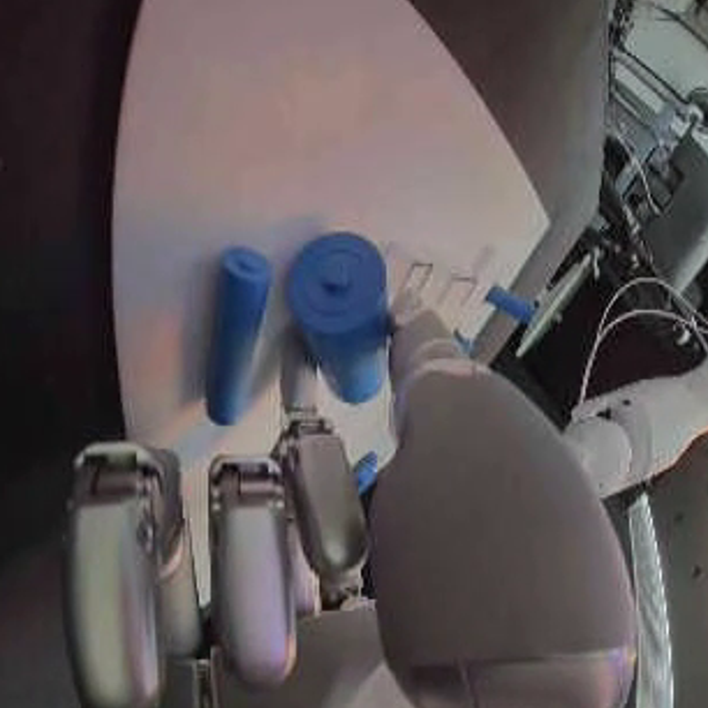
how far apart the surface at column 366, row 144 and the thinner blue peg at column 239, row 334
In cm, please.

~6.5 centimeters

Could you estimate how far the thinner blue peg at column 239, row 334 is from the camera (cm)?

~8.7 centimeters

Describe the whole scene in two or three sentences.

A grey robotic hand reaches toward a pale panel with a curved edge, where a thick blue cylinder stands beside a thinner blue one. Smaller blue pieces and some rectangular outlines are nearby. Cables and other equipment are visible on the right, while the left side is dark.

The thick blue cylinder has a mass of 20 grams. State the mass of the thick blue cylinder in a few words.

20 grams

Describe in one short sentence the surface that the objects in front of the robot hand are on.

They are on a smooth, pale board or panel with a curved edge.

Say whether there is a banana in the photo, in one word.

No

